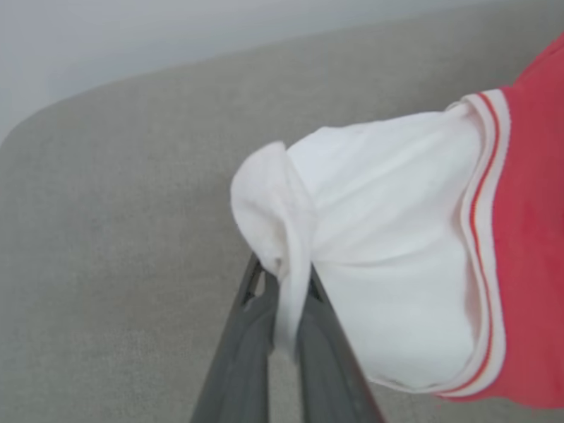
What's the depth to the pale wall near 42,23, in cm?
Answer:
roughly 37.4 cm
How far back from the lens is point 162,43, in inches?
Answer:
roughly 17.0 in
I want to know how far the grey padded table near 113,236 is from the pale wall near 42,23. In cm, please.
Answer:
roughly 28.0 cm
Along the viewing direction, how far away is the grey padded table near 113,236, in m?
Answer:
roughly 0.295 m
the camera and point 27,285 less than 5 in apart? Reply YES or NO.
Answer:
NO
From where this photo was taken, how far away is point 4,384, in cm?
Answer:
roughly 26.6 cm
